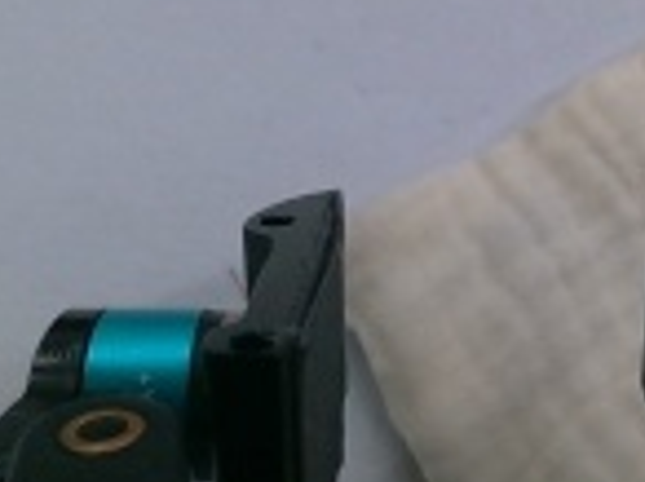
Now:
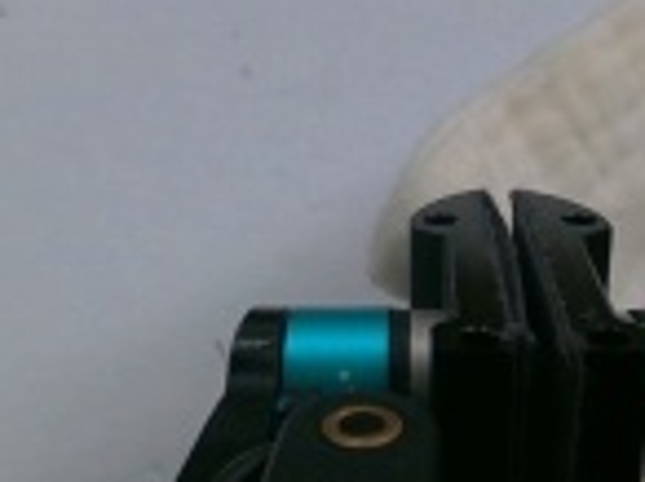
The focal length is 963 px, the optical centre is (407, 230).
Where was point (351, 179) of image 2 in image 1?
[413, 54]
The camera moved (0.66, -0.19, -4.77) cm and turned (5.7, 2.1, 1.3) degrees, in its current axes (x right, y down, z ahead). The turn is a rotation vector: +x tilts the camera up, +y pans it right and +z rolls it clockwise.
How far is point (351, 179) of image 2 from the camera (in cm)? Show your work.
Same point in image 1: (413, 54)
Lens distortion: small
Corrected for the turn = (413, 54) rotated by (-5.7, -2.1, -1.3) degrees = (375, 152)
Shift in y = 152 − 179 = -27 px
Pixels from centre = 152 − 230 = -78 px
Depth = (focal length × move down − pixels from centre × move ahead) / shift = (963 × (-0.19) − (-78) × (-4.77)) / (-27) = (-182.97 − 372.06) / (-27) = -555.03 / (-27) = 20.6 cm
